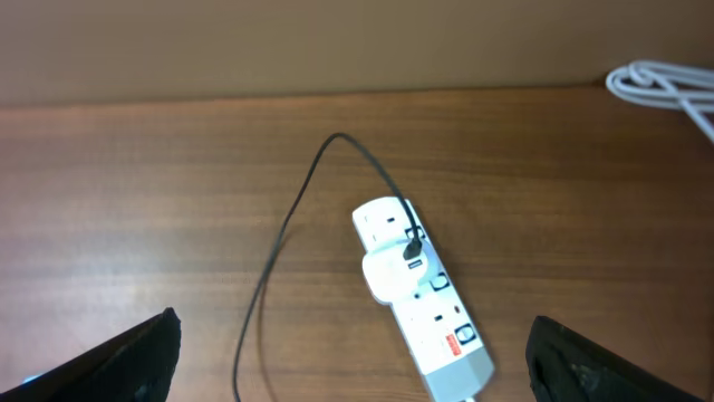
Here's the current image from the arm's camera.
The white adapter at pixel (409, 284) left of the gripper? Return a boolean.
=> false
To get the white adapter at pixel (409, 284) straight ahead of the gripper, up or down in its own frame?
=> down
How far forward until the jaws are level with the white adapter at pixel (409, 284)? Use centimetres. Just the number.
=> 19.7
